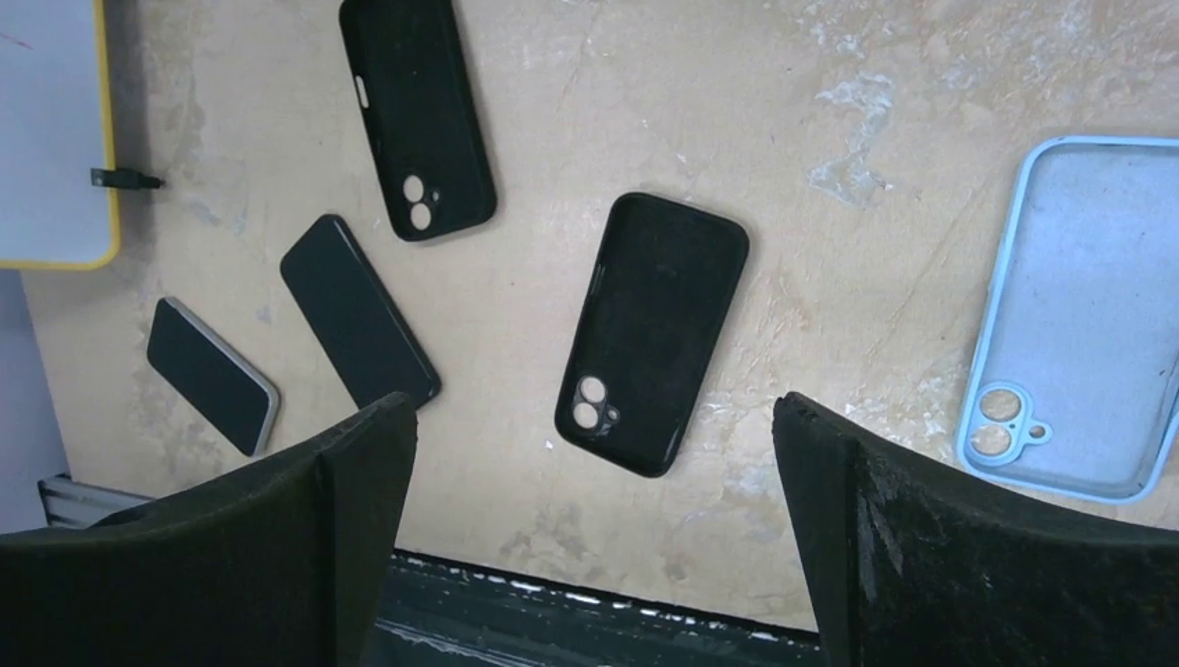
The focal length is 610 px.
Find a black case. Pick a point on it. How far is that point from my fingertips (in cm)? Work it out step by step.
Where the fingertips would meet: pixel (594, 405), depth ≈ 15.0 cm
Black case: pixel (673, 250), depth ≈ 31.9 cm
Ahead = object depth - fingertip depth = 31.9 - 15.0 = 16.9 cm
Right of the fingertips ≈ 4.0 cm
Down from the fingertips ≈ -6.4 cm
Distance = √(ahead² + right² + down²) = √(16.9² + 4.0² + (-6.4)²) = 18.5 cm
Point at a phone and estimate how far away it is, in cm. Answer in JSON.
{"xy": [214, 378], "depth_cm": 48.6}
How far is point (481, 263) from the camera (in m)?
0.372
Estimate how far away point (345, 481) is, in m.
0.107
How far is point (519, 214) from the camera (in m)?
0.355
